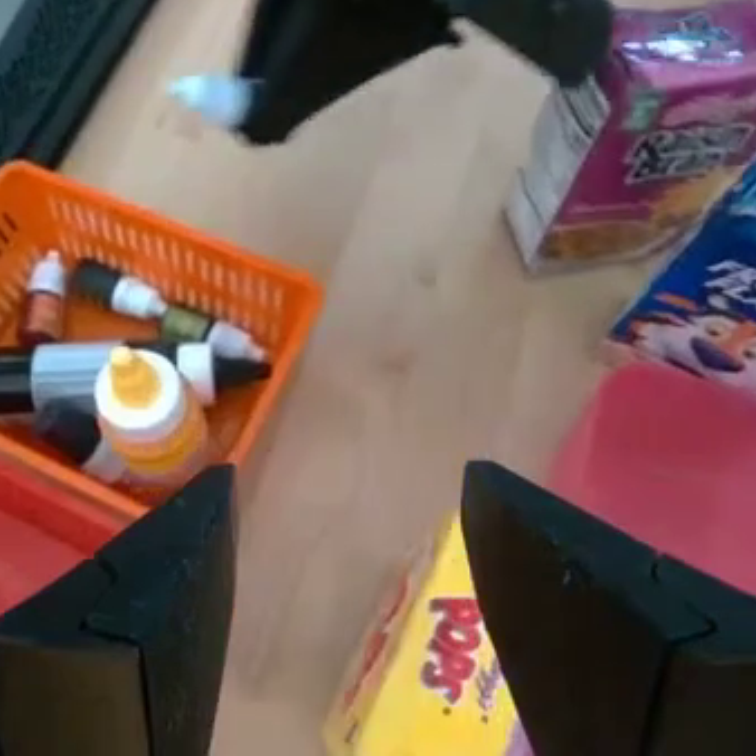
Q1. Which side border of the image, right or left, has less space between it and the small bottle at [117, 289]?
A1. left

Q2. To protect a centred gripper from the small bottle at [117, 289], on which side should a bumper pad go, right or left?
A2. left

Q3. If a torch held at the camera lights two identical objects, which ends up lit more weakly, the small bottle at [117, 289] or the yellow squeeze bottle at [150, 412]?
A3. the small bottle

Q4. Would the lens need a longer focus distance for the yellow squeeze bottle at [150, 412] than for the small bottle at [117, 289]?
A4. no

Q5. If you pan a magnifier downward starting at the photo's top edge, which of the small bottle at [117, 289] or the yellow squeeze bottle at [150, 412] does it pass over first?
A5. the small bottle

